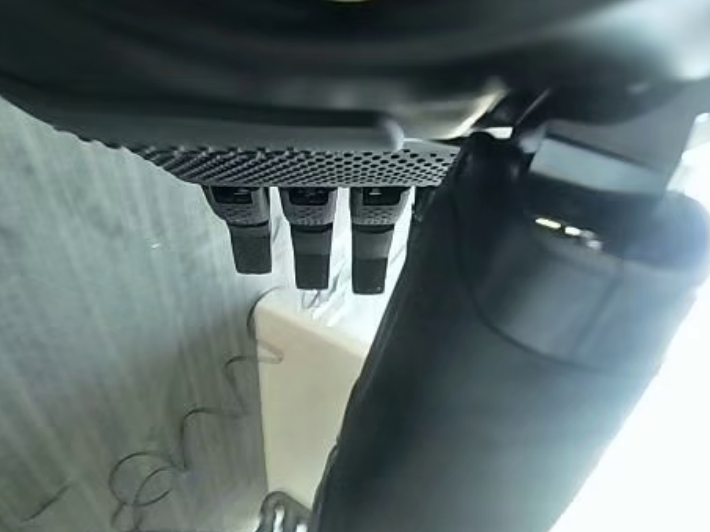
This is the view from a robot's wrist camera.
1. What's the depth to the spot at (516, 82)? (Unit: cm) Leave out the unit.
5.0
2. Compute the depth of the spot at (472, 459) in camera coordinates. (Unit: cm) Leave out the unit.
6.8
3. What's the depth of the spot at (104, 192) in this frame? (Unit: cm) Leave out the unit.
64.3
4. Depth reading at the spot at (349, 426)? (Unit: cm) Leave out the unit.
8.0
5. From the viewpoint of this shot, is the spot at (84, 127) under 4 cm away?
no
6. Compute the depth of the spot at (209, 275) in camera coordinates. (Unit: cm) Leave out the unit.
84.7
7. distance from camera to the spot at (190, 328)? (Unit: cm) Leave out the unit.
85.8
